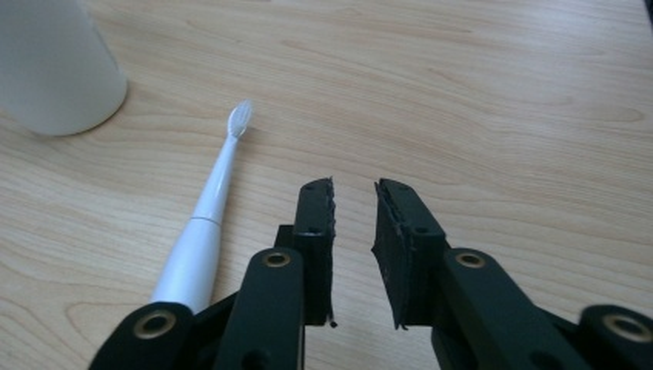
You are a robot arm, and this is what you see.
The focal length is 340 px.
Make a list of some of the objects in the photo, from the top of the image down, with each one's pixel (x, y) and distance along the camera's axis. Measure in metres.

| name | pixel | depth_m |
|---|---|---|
| white cup | [59, 76] | 0.187 |
| white electric toothbrush | [190, 272] | 0.150 |

